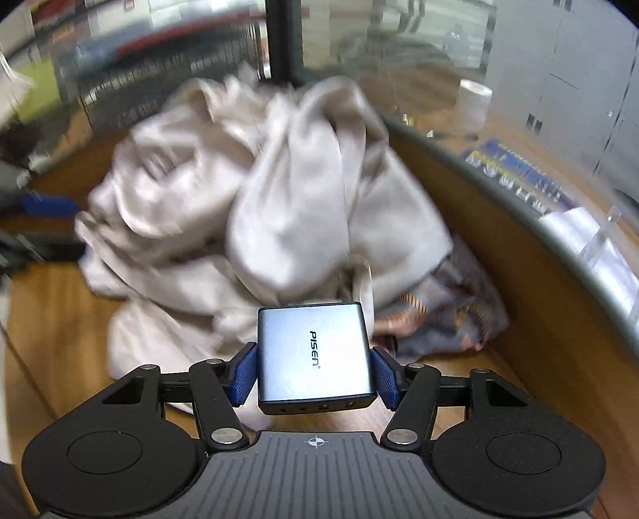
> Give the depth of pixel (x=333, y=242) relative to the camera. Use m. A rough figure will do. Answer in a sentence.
It's 0.26 m away.
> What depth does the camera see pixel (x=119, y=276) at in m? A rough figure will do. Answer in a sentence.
The depth is 0.33 m.
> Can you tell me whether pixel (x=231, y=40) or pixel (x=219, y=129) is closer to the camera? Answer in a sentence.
Pixel (x=219, y=129) is closer.
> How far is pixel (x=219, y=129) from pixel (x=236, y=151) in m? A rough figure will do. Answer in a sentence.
I'd say 0.04 m.
